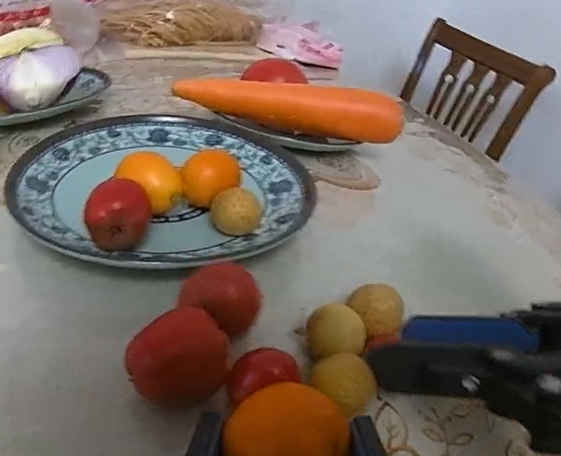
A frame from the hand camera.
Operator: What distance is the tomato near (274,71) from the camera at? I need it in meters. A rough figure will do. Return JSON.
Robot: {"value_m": 0.37}
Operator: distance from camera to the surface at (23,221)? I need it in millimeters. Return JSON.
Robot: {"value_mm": 171}
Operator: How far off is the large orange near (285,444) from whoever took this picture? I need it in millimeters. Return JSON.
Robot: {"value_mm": 90}
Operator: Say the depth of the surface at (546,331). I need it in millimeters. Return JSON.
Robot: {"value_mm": 152}
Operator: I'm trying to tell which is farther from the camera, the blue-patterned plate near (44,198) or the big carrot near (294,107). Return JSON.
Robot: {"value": "big carrot"}
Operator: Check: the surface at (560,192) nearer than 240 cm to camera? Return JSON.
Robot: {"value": true}
